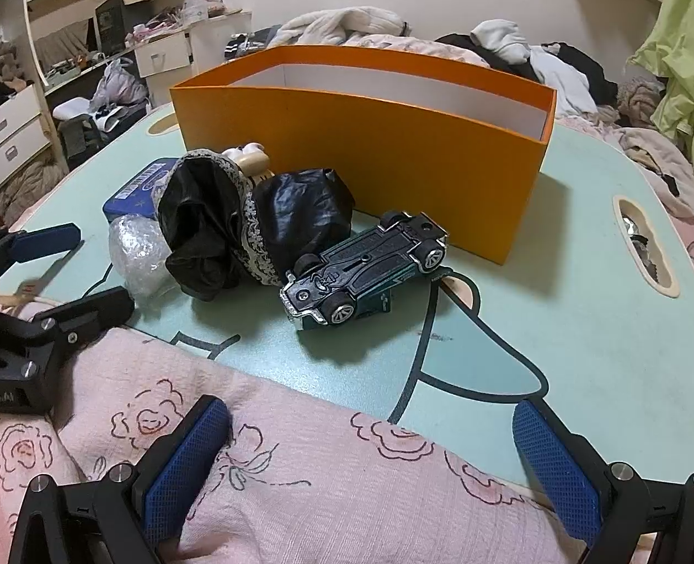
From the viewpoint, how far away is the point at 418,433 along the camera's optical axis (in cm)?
10.6

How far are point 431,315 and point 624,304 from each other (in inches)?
4.38

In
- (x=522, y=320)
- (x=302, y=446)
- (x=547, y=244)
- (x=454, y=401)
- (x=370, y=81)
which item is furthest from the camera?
(x=370, y=81)

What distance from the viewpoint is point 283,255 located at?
12.6cm

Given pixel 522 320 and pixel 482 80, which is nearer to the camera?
pixel 522 320

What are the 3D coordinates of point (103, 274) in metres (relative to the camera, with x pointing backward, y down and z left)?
(-0.168, -0.007, 0.148)

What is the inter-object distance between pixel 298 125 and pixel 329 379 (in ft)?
0.40

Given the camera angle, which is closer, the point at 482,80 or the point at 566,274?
the point at 566,274

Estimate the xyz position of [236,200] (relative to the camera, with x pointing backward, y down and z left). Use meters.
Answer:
(-0.123, -0.031, 0.042)

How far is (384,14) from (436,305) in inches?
51.39

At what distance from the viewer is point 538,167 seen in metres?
0.11

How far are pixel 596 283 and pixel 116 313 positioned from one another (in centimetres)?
24.3

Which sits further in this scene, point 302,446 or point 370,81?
point 370,81

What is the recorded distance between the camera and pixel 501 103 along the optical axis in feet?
0.66

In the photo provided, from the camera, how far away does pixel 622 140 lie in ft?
2.00

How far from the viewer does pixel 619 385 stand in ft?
0.35

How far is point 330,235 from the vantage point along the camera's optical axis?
5.15 inches

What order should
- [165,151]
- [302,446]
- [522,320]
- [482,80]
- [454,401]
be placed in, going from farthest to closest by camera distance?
[165,151], [482,80], [522,320], [454,401], [302,446]

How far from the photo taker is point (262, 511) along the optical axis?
6.9cm

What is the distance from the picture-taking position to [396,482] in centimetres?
7.7

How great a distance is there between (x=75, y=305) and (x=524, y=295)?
20.6 cm

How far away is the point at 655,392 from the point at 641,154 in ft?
2.72

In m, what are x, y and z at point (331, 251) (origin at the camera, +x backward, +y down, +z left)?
(-0.131, -0.012, 0.006)
